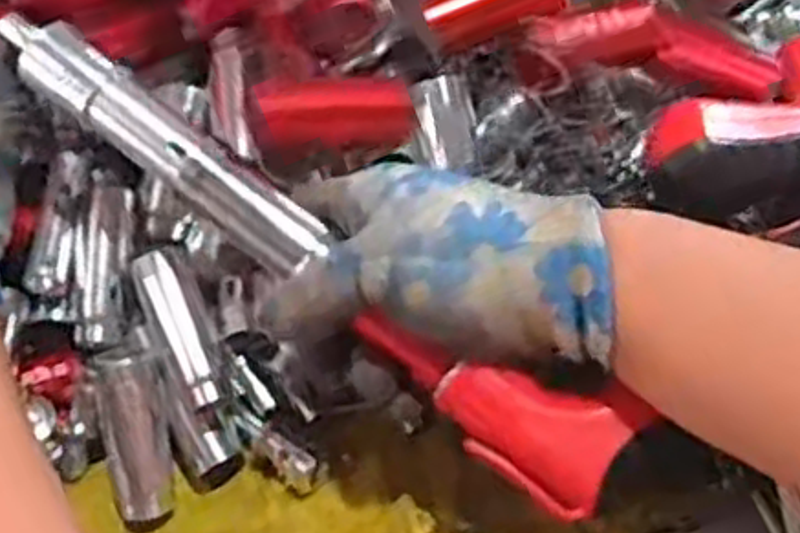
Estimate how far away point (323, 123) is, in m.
0.41
